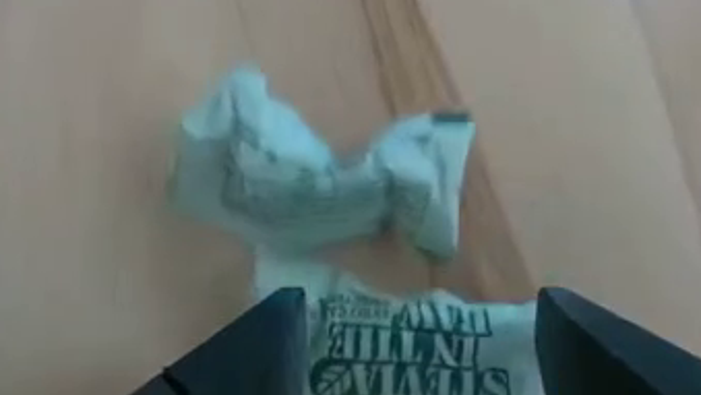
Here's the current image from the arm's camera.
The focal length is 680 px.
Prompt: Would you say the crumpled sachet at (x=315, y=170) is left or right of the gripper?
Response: Left!

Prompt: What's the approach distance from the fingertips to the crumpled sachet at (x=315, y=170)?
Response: About 1.2 centimeters.

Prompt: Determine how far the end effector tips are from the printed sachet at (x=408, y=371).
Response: 0.9 centimeters.

